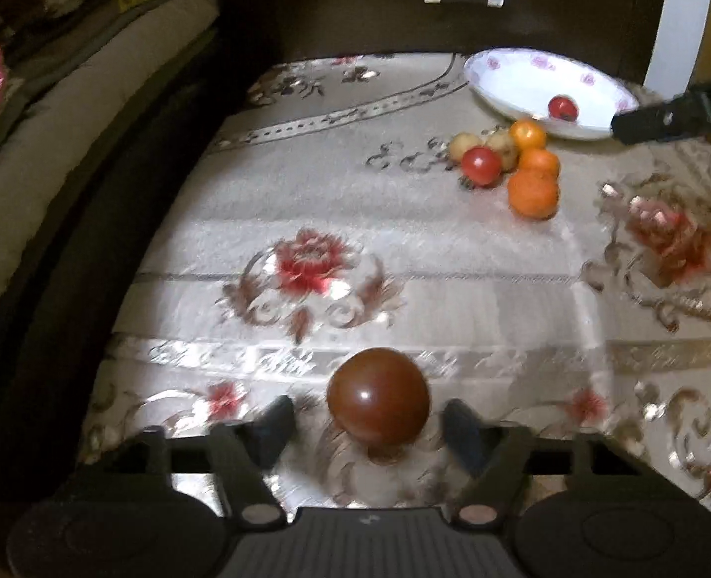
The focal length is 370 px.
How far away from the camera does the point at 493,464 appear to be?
7.3 centimetres

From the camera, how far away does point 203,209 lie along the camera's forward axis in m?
0.262

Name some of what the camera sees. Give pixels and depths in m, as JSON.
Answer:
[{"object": "counter", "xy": [465, 281], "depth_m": 0.201}, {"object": "dark tomato", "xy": [378, 396], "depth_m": 0.123}]

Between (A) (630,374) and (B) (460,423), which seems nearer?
(B) (460,423)

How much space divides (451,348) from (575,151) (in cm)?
22.5

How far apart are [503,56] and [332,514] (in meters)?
0.444

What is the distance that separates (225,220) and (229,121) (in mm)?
164

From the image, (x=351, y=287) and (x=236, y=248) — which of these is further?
(x=236, y=248)

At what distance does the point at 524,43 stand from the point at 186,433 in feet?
1.692

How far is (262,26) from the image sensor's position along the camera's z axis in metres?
0.366

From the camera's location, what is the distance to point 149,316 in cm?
20.7

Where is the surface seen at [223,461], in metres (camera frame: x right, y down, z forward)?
(-0.031, 0.039, 0.075)

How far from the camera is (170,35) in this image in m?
0.265

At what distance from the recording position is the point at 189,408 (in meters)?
0.170

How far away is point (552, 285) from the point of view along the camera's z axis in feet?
0.634

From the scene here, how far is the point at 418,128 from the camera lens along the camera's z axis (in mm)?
299

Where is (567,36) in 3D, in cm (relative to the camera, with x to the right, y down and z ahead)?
(25.9, -32.5, 32.5)

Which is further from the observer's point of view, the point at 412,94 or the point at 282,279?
the point at 412,94
